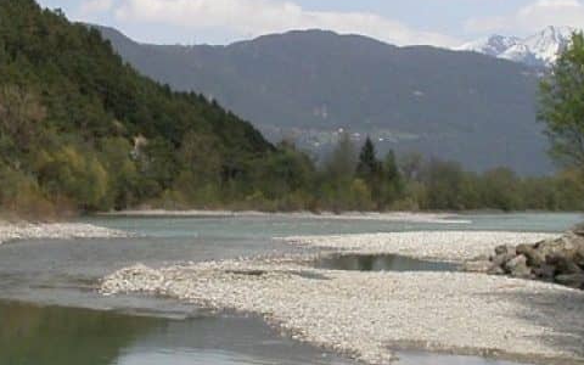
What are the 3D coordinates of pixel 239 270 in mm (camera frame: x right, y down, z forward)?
(-2481, 4136, 51948)

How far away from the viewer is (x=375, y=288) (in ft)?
139

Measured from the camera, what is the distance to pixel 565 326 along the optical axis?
32686 millimetres

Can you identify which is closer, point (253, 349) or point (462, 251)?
point (253, 349)

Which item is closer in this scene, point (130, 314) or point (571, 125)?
point (130, 314)

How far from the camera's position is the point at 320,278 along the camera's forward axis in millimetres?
48458

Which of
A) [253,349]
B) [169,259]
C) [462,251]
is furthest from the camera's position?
[462,251]

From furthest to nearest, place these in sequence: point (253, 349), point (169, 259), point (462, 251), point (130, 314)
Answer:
point (462, 251), point (169, 259), point (130, 314), point (253, 349)

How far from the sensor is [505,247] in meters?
59.7

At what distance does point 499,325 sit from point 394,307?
477 cm

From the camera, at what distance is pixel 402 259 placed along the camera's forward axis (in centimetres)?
6488

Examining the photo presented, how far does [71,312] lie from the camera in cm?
3508

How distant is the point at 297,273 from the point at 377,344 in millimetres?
23415

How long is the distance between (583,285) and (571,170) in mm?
22569

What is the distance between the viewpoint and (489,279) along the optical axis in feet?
155

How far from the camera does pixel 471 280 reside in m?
46.3

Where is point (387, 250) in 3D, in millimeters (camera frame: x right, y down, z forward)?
(6325, 4503, 74030)

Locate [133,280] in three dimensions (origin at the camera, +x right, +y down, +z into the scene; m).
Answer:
(-6.57, 4.05, 45.75)

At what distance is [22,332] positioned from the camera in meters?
30.3

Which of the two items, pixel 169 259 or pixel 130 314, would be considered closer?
pixel 130 314

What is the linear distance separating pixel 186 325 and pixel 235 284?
12.1 metres

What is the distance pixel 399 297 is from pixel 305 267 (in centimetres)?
1691

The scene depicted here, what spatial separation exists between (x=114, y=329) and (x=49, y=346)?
346 centimetres
